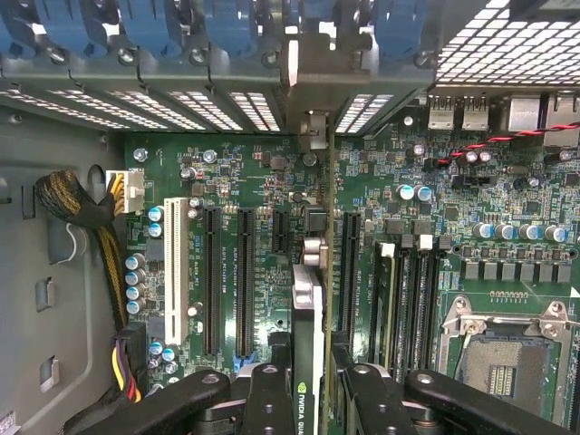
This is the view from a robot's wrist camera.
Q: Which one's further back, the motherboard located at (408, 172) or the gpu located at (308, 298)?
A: I'd go with the motherboard.
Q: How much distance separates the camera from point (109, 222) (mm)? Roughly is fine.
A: 170 mm from the camera.
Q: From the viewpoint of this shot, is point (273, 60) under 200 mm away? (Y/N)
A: Y
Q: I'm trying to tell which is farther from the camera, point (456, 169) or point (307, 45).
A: Point (456, 169) is the more distant one.
